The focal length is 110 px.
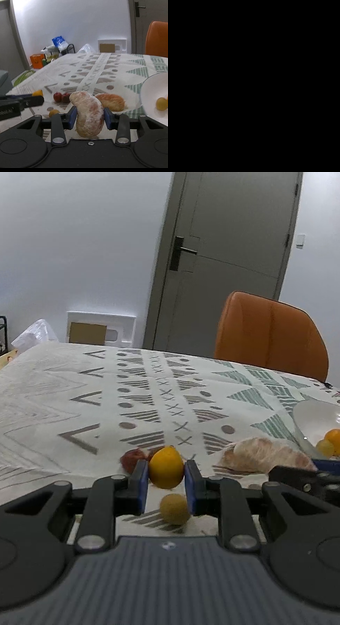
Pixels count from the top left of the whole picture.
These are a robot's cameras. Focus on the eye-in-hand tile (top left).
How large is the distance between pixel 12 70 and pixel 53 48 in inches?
50.29

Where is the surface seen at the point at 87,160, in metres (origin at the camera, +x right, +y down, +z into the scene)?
(0.001, 0.036, 0.043)

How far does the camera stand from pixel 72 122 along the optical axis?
103 mm

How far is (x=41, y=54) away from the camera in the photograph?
2.270 meters

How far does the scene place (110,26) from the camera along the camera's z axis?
1.464m

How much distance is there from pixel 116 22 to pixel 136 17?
0.324 metres

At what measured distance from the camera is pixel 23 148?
0.045 meters

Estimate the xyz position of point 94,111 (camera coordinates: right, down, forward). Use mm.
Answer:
(12, 32, 125)

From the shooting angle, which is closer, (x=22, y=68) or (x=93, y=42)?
(x=93, y=42)

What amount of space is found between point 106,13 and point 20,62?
231.0 cm

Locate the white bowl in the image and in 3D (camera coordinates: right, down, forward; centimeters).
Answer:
(161, 79), at (18.8, -1.1, 21.9)

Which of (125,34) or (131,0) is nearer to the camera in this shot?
(131,0)

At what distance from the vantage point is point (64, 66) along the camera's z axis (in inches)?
17.90

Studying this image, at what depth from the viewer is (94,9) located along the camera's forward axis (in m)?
1.405

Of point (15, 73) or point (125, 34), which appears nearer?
point (125, 34)

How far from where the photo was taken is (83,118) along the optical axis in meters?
0.123

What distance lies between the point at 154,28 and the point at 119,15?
1.030 m

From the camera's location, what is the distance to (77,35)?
177.9 cm
